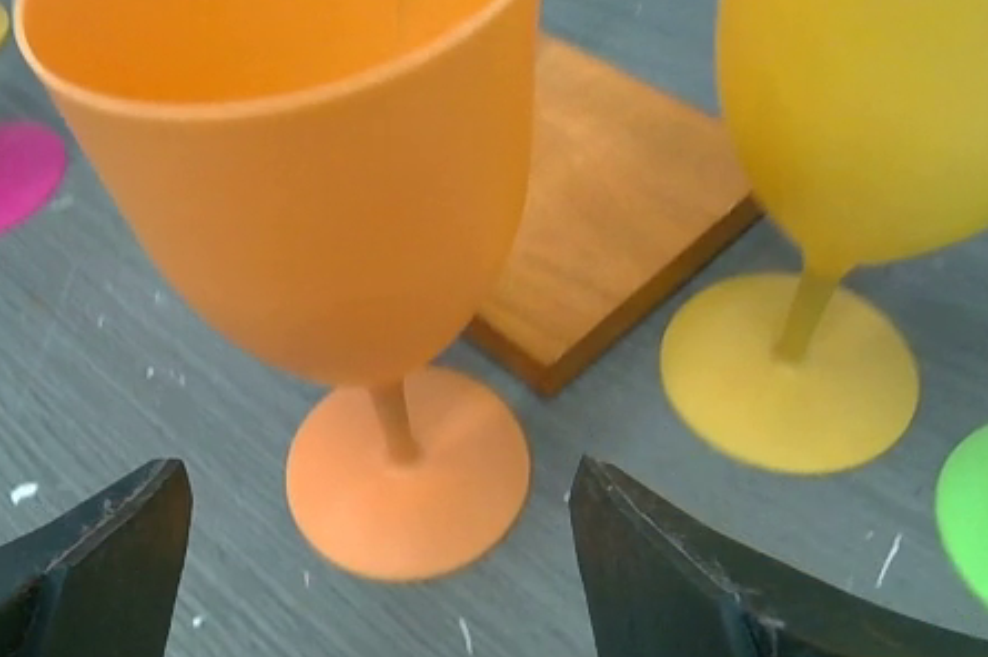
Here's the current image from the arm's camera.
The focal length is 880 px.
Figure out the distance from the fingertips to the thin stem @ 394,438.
4.0 in.
